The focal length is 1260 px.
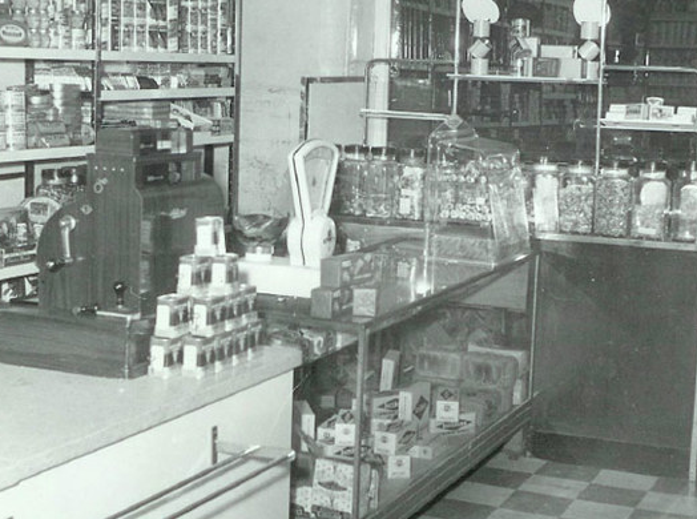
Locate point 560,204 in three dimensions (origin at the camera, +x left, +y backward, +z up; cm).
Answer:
(-93, -550, 24)

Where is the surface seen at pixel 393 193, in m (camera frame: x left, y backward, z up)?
(-0.20, -5.68, 0.30)

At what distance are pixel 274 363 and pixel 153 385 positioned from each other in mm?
451

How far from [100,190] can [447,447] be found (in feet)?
6.68

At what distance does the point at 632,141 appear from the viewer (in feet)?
21.0

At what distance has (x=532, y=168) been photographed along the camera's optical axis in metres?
5.55

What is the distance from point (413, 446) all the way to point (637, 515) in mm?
991

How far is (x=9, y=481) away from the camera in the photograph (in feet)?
8.03

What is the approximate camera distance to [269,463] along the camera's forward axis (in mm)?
3300

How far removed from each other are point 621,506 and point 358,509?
58.7 inches

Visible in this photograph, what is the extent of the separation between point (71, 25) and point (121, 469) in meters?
3.03

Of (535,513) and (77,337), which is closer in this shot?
(77,337)

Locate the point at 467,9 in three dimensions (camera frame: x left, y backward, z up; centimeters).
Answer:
(-61, -646, 128)

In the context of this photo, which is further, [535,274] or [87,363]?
[535,274]

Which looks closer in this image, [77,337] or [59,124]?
[77,337]

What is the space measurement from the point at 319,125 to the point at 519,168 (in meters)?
1.50

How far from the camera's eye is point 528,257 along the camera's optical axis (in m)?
5.37

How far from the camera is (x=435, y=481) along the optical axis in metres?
4.51

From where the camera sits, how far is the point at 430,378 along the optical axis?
5.10 meters

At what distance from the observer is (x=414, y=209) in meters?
5.63

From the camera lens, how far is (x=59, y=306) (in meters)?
3.31
